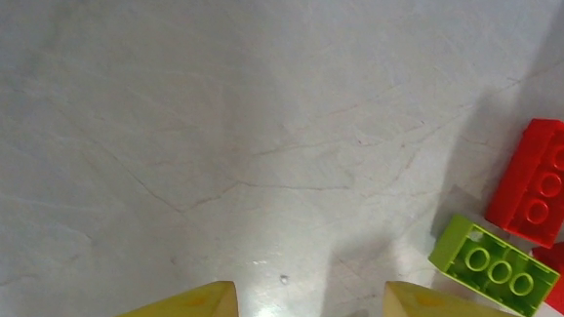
Are both of these false from the camera's view: 'the red lego located at <553, 158> is left of the gripper' and 'the gripper is right of the red lego located at <553, 158>'?
Answer: yes
After turning this image 90 degrees to the right, is the red lego located at <553, 158> in the top or bottom half?
Answer: bottom
